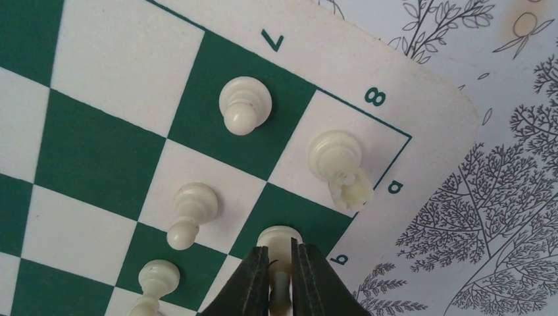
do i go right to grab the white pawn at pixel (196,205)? No.
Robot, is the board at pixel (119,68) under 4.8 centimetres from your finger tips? No.
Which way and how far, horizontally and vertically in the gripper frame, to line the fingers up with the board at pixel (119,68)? Left: 5.1 centimetres and up: 6.0 centimetres.
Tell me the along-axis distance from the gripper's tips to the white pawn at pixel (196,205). Around 0.7 centimetres.
